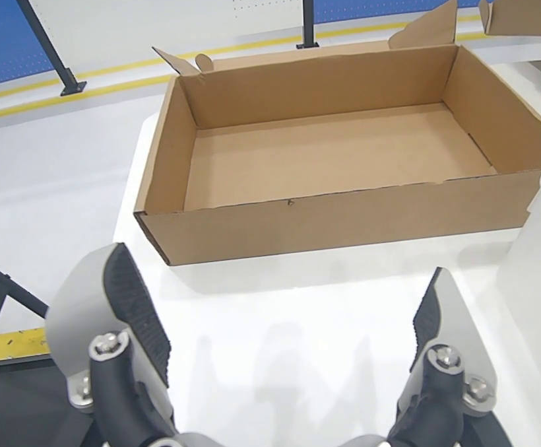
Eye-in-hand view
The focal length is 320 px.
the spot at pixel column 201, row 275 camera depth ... 259 mm.
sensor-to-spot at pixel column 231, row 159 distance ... 353 mm.
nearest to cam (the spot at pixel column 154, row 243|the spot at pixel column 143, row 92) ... The spot at pixel column 154, row 243.
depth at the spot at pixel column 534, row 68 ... 448 mm.
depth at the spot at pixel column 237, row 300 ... 242 mm.
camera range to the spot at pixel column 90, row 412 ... 77 mm.
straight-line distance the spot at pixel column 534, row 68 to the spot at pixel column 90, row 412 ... 622 mm.
